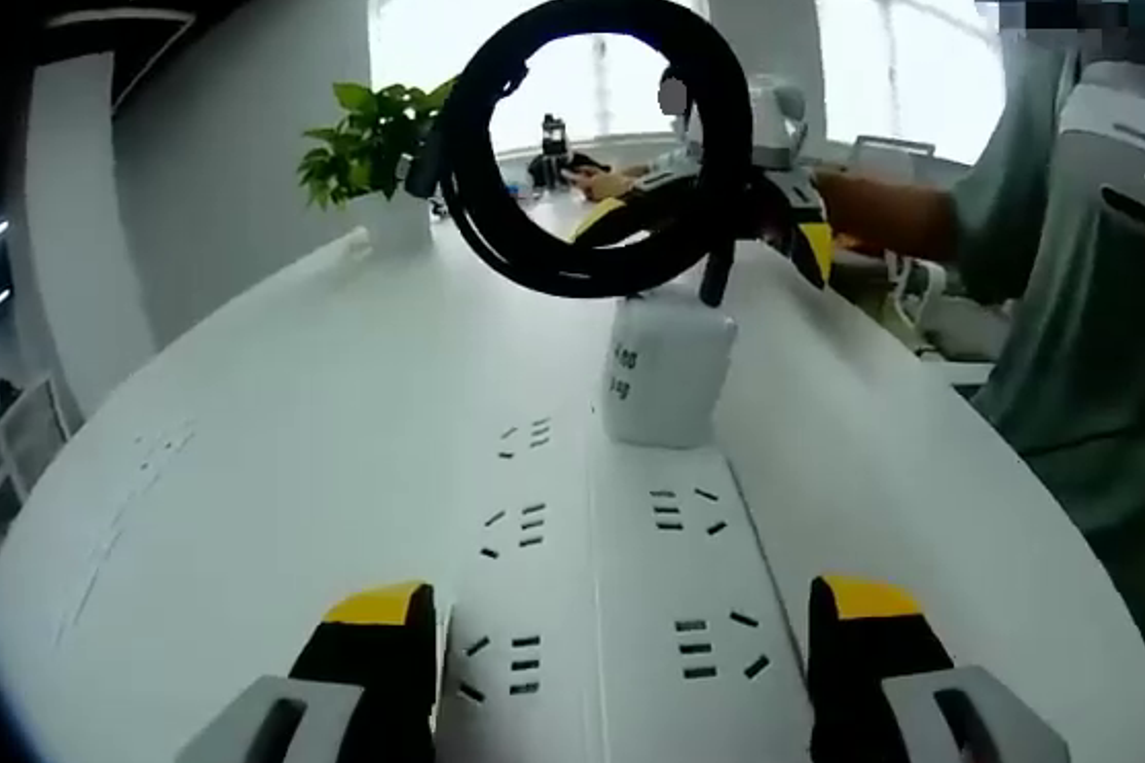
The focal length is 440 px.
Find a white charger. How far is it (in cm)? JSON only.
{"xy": [667, 375], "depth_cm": 13.8}
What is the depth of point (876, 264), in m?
1.315
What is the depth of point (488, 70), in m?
0.096
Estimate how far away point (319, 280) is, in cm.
63.4
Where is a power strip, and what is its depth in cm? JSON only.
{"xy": [613, 630], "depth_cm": 9.4}
